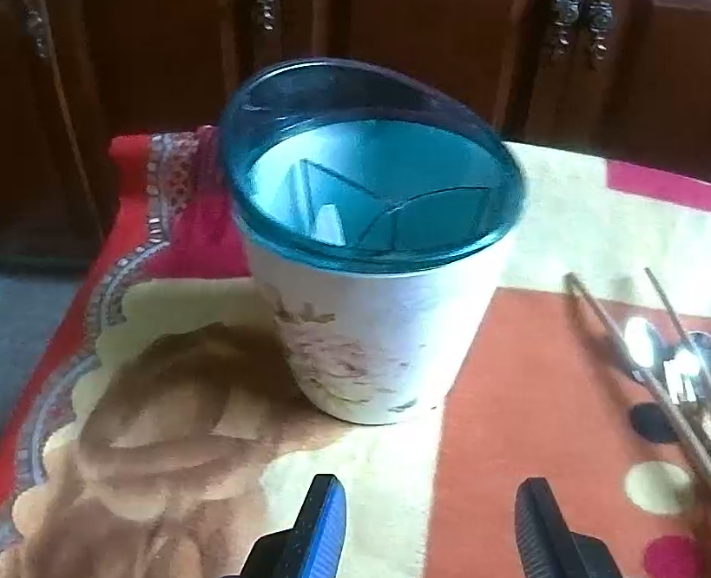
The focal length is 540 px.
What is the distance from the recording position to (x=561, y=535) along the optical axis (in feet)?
0.288

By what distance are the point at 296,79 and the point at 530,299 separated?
0.192 m

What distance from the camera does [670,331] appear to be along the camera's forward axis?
301 millimetres

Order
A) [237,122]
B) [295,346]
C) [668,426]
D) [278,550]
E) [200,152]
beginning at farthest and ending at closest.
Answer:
[200,152], [668,426], [295,346], [237,122], [278,550]

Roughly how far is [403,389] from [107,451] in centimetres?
16.0

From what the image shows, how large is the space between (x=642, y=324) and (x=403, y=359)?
169 mm

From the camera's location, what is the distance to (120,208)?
16.21 inches

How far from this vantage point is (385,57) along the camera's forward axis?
702 millimetres

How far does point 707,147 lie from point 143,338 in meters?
0.805

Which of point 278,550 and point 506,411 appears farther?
point 506,411

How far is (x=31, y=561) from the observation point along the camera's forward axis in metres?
0.205

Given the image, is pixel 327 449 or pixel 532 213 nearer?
pixel 327 449

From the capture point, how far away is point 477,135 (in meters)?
0.231

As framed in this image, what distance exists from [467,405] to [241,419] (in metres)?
0.117

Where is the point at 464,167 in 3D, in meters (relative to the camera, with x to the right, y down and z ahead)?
(0.047, -0.055, 0.232)

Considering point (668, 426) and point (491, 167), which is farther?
point (668, 426)

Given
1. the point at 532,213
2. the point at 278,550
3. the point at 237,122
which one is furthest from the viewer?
the point at 532,213

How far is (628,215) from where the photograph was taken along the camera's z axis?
0.334 meters

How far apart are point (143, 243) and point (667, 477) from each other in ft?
1.232

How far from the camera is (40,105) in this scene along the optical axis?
0.796 m

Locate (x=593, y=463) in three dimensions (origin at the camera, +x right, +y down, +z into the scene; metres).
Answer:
(0.119, 0.086, 0.239)

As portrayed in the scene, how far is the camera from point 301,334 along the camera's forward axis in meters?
0.215

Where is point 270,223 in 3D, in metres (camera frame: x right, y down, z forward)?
(-0.029, -0.023, 0.180)
